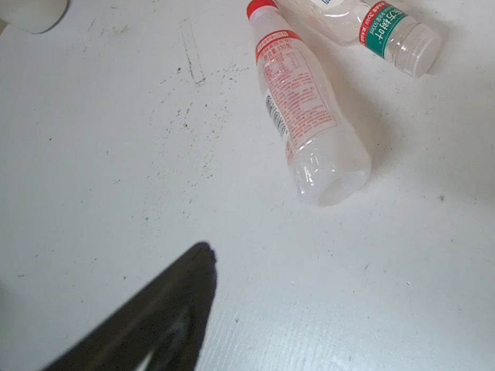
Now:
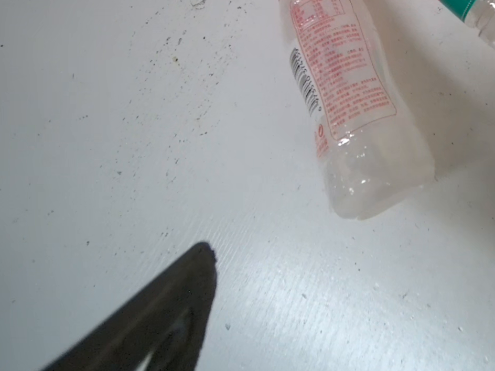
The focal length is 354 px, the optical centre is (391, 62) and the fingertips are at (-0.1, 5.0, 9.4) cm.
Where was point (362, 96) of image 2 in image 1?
[313, 117]
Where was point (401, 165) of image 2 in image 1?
[343, 157]
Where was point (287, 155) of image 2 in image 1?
[271, 179]
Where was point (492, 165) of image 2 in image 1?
[420, 158]
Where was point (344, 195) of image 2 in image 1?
[307, 187]
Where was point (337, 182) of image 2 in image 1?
[301, 178]
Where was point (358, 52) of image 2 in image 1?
[310, 90]
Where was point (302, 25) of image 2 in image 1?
[272, 79]
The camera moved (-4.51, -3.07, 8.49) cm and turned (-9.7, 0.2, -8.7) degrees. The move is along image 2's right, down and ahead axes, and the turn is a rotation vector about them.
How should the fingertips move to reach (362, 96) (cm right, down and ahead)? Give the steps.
In image 1: (313, 117)
Lens distortion: small
With the camera's turn undone = (313, 117) rotated by (9.7, -0.2, 8.7) degrees = (310, 44)
Shift in x = 310 - 362 = -52 px
Pixels from centre = 310 - 391 = -81 px
Depth = (focal length · move right - pixels from centre · move ahead) / shift = (354 · (-4.51) - (-81) · 8.49) / (-52) = (-1596.54 - (-687.69)) / (-52) = -908.85 / (-52) = 17.5 cm
Right of the camera = (x - centre x) · depth / focal length = (362 - 391) · 17.5 / 354 = -1.4 cm
Down from the camera = (y - centre y) · depth / focal length = (96 - 62) · 17.5 / 354 = 1.7 cm
From the fingertips = (right, down, depth) - fingertips = (-1.4, 1.7, 17.5) - (-0.1, 5.0, 9.4) = (-1.3, -3.3, 8.1) cm
Would closing now pinch that exact spot? no
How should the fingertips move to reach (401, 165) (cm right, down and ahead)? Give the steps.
In image 1: (343, 157)
Lens distortion: small
With the camera's turn undone = (343, 157) rotated by (9.7, -0.2, 8.7) degrees = (334, 87)
Shift in y = 87 - 165 = -78 px
Pixels from centre = 87 - 62 = 25 px
Depth = (focal length · move down - pixels from centre · move ahead) / shift = (354 · (-3.07) - 25 · 8.49) / (-78) = (-1086.78 - 212.25) / (-78) = -1299.03 / (-78) = 16.7 cm
Right of the camera ≈ 0.5 cm
Down from the camera ≈ 4.6 cm
From the fingertips = (right, down, depth) - fingertips = (0.5, 4.6, 16.7) - (-0.1, 5.0, 9.4) = (0.6, -0.4, 7.3) cm
Would closing now pinch that exact spot? no
